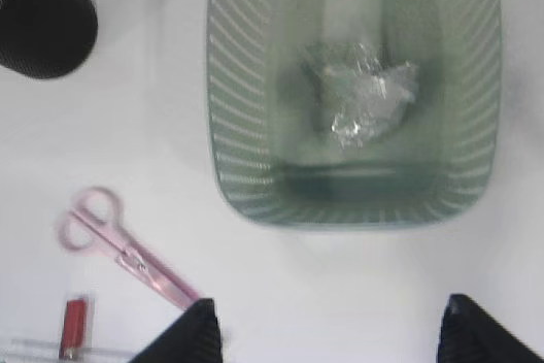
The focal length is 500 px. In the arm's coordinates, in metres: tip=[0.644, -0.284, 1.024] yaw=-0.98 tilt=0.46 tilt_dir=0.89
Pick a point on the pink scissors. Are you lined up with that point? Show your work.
Pink scissors: at (108, 239)
Spot straight below the gripper: (368, 243)
Offset right in the image: about -0.189 m
Offset up in the image: about 0.004 m
Image right, in the arm's axes = (cos(yaw), sin(yaw)) = (cos(-0.98), sin(-0.98)) = (0.557, -0.830)
Image up, in the arm's axes = (-sin(yaw), cos(yaw)) = (0.830, 0.557)
Move = offset right * image right + offset up * image up = -0.189 * (0.557, -0.830) + 0.004 * (0.830, 0.557) = (-0.102, 0.159) m
Target = tip + move = (0.644, -0.284) + (-0.102, 0.159) = (0.542, -0.125) m
Distance to move = sqrt((-0.102)^2 + 0.159^2) = 0.189 m
Lined up (within 0.02 m)? 0.189 >= 0.02, so no
